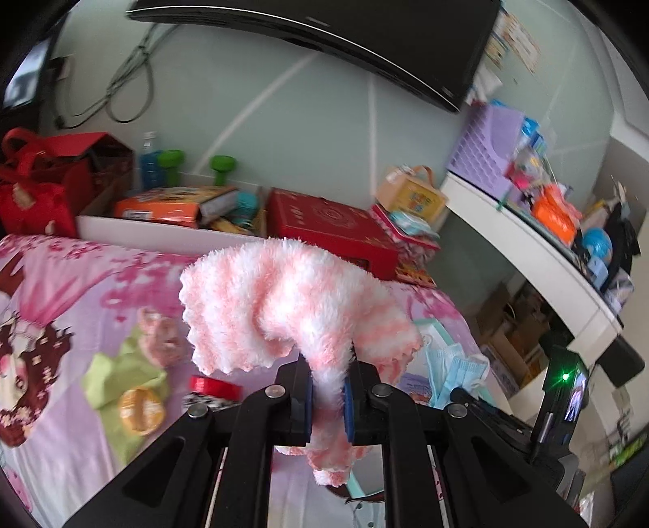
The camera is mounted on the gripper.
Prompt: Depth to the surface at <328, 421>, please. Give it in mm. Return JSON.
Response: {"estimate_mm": 99}

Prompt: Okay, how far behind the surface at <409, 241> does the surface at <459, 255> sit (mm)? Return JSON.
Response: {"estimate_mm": 437}

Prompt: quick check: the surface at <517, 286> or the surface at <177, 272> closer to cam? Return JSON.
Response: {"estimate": "surface at <177, 272>"}

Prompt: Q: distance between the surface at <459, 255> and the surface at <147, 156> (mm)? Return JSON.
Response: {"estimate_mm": 1360}

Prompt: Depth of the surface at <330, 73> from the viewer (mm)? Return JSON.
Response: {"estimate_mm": 516}

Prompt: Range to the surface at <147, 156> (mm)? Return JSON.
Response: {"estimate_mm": 475}

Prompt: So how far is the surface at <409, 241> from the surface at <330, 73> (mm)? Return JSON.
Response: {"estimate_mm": 550}

